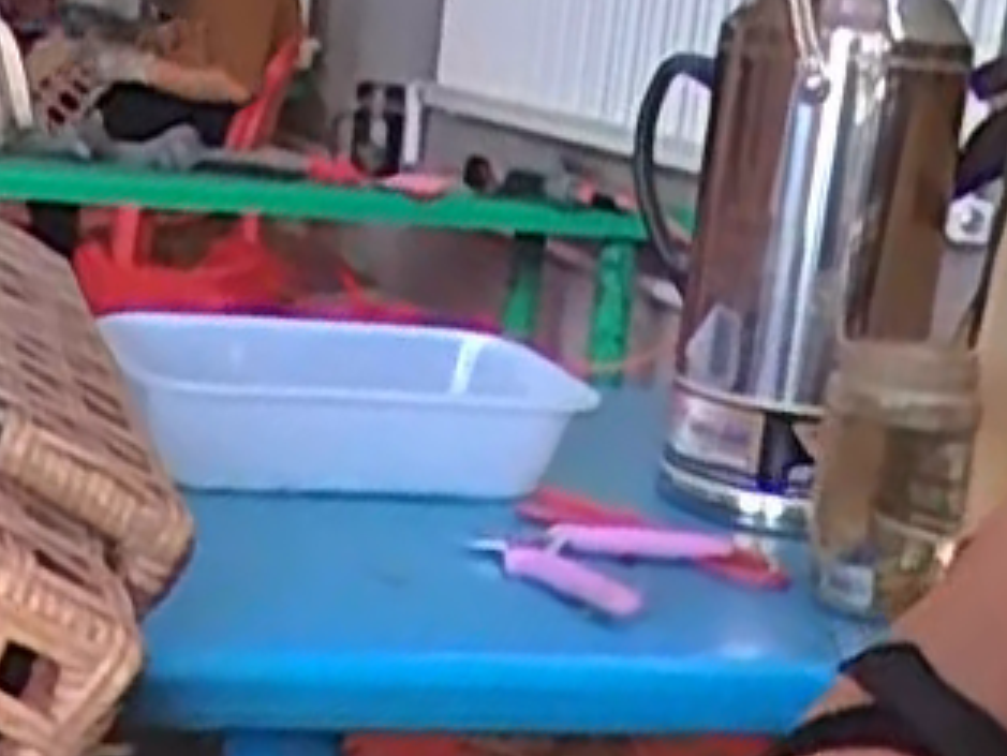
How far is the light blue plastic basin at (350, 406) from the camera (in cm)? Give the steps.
Opposite edges: (129, 391), (597, 406)
Physical size: about 29.6 cm
Size in the image = sqrt((597 - 129)^2 + (406 - 391)^2) = 468 px
Focal length: about 1880 px
Distance = focal length * physical size / size in the image = 1880 * 29.6 / 468 = 118.9 cm
